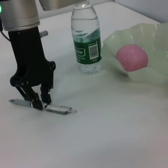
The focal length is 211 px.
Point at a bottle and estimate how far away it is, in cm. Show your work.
Location: (86, 39)
Opposite edges: (73, 38), (100, 35)
Apparent size = sqrt((100 - 73)**2 + (38 - 35)**2) = 27 px
Actual size ~ 5.7 cm
Depth = focal length * actual size / apparent size = 211 * 5.7 / 27 = 44.5 cm
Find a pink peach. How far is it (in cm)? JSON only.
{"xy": [132, 57], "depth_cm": 42.2}
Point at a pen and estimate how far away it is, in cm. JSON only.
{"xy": [58, 110], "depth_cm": 39.3}
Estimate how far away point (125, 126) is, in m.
0.348
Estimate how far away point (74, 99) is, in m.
0.421
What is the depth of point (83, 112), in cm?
38.8
